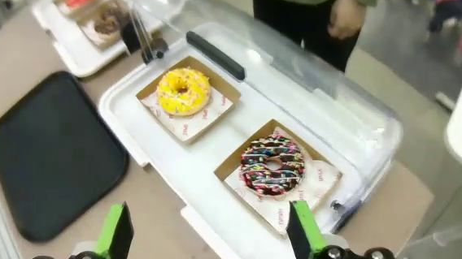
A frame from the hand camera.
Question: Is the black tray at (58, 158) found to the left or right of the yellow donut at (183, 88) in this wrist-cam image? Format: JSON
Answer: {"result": "left"}

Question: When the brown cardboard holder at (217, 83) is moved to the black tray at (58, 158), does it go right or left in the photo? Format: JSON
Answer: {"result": "left"}

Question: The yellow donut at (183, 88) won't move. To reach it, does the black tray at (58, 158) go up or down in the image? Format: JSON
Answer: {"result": "up"}

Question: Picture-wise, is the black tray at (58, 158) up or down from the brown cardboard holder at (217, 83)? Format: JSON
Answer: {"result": "down"}

